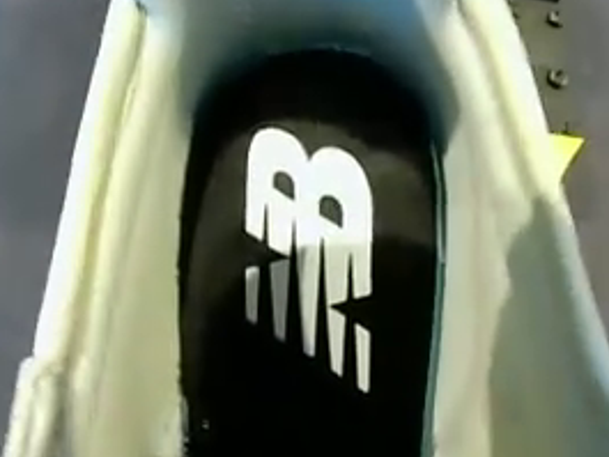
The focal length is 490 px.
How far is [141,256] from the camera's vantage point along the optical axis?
0.289 ft

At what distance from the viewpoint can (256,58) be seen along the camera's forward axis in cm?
11.3

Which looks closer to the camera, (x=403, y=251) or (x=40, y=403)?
(x=40, y=403)

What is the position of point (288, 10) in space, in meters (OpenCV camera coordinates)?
(-0.005, -0.047, 0.097)

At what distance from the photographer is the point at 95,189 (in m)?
0.070

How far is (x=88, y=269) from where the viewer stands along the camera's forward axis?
6.9cm

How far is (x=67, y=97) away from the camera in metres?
0.178

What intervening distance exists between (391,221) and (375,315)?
21 mm

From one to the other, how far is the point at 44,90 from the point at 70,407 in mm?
167

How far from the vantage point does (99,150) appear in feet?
0.233

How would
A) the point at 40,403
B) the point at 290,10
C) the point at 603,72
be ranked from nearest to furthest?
the point at 40,403, the point at 290,10, the point at 603,72

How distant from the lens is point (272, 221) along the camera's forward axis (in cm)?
11.0

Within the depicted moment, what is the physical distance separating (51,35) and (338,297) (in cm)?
18.3

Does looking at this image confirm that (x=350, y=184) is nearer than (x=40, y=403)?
No

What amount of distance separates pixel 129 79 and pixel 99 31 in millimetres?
139

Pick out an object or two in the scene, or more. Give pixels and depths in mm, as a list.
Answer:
- black insole [306,295]: 108 mm

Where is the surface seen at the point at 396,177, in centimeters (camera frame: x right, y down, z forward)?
(2.0, -1.2, 10.8)

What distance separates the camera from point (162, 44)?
78mm
